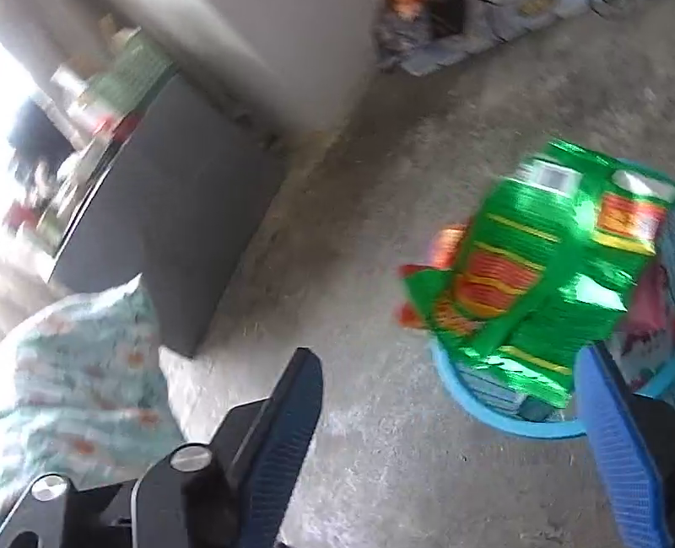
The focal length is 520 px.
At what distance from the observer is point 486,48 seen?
1009 mm

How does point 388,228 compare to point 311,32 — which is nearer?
point 388,228

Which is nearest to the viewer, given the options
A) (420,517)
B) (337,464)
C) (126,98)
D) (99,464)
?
(99,464)

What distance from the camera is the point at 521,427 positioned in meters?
0.351

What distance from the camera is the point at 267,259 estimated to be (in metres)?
1.209

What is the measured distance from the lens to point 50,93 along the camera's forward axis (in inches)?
47.14

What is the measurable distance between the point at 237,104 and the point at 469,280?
1155 mm

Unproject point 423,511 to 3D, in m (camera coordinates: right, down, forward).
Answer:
(0.097, 0.308, 0.615)

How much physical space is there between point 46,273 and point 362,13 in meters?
1.027

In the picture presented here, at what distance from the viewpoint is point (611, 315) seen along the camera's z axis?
305mm

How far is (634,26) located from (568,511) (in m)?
0.808

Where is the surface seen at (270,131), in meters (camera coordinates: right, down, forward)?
(-0.198, -0.394, 1.423)

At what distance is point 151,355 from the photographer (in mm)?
617

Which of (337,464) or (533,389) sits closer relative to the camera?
(533,389)

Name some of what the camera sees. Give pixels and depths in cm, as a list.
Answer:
- green bag (544, 280): 36.5 cm
- dark cabinet (173, 196): 117.3 cm

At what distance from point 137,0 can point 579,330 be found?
1.335 m

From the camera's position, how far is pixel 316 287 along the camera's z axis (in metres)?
1.015

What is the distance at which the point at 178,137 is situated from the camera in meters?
1.164
